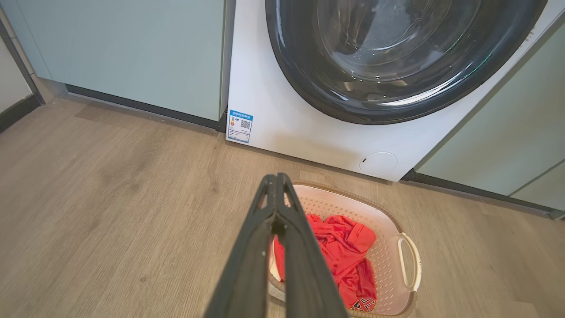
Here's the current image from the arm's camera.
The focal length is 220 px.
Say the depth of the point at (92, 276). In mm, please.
400 mm
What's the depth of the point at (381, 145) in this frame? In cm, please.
64 cm
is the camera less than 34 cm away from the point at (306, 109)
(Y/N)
N
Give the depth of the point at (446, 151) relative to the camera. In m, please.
0.65 m
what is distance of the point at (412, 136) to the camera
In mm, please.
600 mm
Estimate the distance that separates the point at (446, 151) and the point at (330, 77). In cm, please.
45 cm
